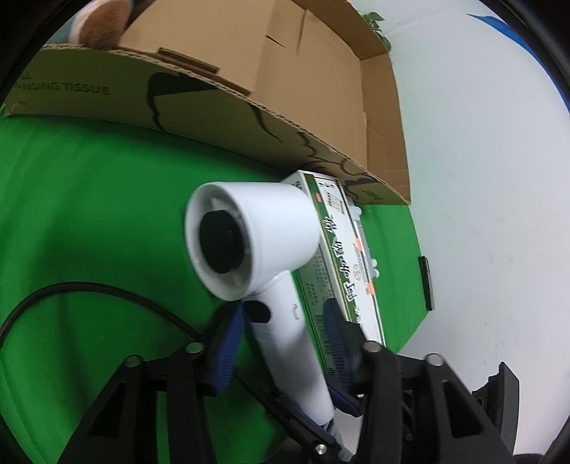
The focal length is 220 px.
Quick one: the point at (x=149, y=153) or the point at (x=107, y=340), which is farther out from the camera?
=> the point at (x=149, y=153)
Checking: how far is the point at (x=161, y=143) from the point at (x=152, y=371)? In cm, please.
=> 14.9 cm
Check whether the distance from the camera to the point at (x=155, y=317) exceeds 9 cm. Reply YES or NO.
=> YES
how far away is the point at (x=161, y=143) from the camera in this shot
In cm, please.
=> 13.4 cm
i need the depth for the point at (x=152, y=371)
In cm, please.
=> 6.5 cm
